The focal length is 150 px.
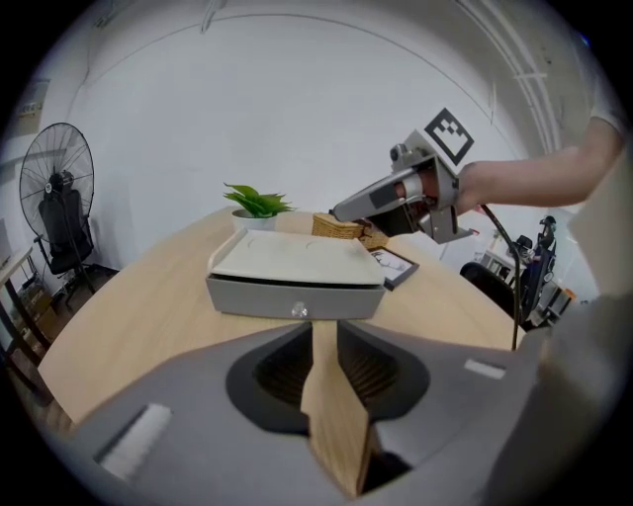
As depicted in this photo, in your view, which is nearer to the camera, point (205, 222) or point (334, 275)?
point (334, 275)

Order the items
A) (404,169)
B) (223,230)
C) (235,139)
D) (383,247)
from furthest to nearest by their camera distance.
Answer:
1. (235,139)
2. (383,247)
3. (223,230)
4. (404,169)

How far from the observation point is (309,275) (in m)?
0.19

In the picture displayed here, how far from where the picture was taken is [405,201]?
0.491ft

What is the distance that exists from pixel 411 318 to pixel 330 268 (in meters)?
0.18

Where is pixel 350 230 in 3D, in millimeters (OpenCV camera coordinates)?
(82, -56, 371)

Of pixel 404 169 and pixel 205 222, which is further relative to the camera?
pixel 205 222

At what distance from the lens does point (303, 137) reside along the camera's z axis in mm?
700

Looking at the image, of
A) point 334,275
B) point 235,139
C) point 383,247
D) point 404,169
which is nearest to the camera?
point 404,169

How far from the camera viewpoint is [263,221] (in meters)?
0.30

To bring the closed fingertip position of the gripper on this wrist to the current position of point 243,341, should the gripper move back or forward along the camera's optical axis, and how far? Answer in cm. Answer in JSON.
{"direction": "back", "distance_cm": 3.8}

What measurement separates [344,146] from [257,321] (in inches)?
36.71

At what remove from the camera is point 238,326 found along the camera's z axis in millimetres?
176

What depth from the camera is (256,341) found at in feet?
0.24

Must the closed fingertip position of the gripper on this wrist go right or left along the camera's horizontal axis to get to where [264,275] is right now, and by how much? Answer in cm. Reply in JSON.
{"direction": "left", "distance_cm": 7.4}

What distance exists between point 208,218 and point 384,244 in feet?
2.38

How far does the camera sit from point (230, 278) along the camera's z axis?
174 mm

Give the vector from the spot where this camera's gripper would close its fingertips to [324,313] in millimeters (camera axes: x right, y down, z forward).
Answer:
(2, 35, 95)

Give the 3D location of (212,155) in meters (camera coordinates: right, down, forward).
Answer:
(-0.612, -0.562, 0.662)

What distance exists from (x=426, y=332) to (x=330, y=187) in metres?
0.84

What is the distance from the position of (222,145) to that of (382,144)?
3.100ft

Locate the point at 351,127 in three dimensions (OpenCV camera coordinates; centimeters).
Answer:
(19.1, -71.8, 69.7)

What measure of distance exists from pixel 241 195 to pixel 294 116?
2.389 ft

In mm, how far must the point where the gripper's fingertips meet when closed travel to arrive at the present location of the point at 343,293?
86

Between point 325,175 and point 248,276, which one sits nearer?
point 248,276

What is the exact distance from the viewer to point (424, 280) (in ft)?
1.20

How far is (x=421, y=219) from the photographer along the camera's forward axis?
16.2 centimetres
